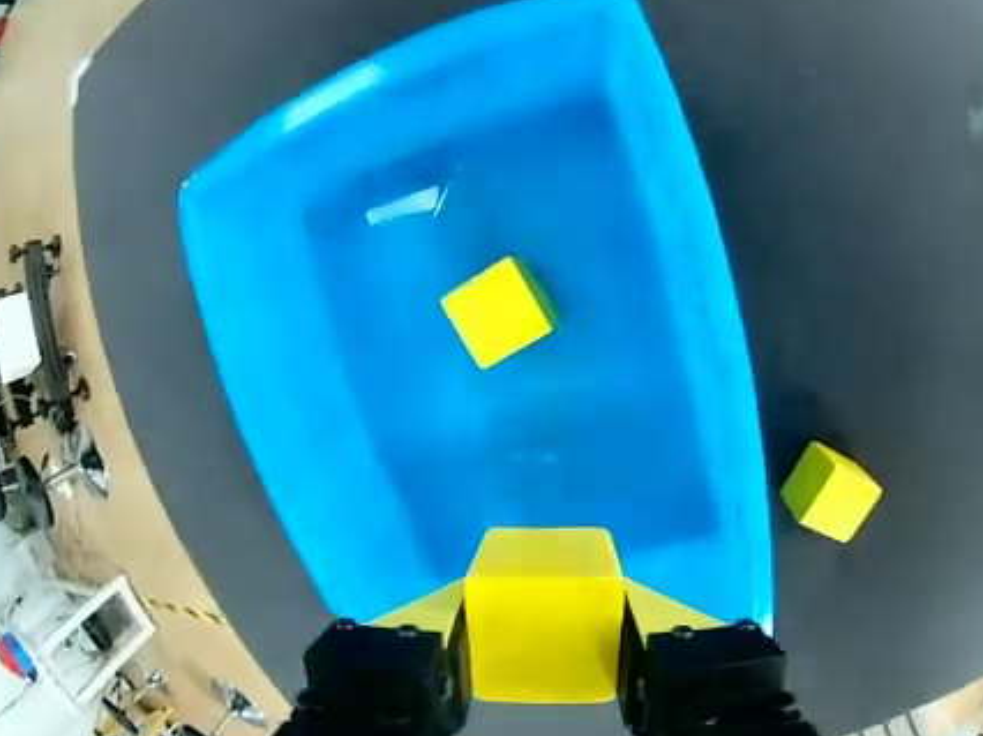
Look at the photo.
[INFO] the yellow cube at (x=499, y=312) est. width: 3.3 centimeters
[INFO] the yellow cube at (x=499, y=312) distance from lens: 16.8 centimeters
